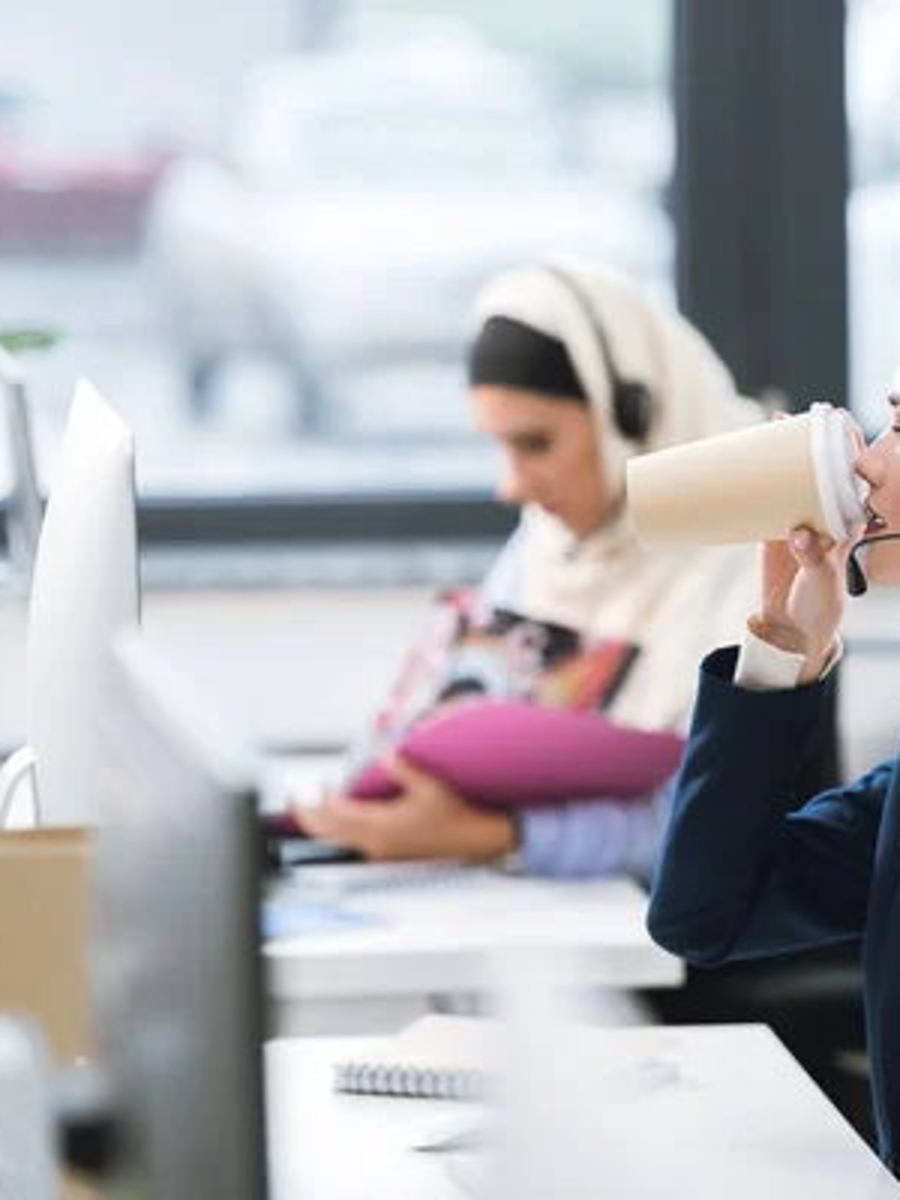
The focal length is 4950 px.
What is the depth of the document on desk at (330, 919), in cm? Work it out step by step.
Opposite edges: (263, 921), (384, 921)
Real size ≈ 9.9 cm
Apparent size = 384 − 263 = 121 px
Depth = focal length × real size / apparent size = 4950 × 9.9 / 121 = 405.0 cm
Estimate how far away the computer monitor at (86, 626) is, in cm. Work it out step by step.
Opposite edges: (91, 383), (66, 824)
Real size ≈ 27.3 cm
Apparent size = √((91 − 66)² + (824 − 383)²) = 442 px
Depth = focal length × real size / apparent size = 4950 × 27.3 / 442 = 305.7 cm
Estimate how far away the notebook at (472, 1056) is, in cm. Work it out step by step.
Opposite edges: (332, 1071), (678, 1068)
Real size ≈ 23.2 cm
Apparent size = √((678 − 332)² + (1071 − 1068)²) = 346 px
Depth = focal length × real size / apparent size = 4950 × 23.2 / 346 = 331.9 cm
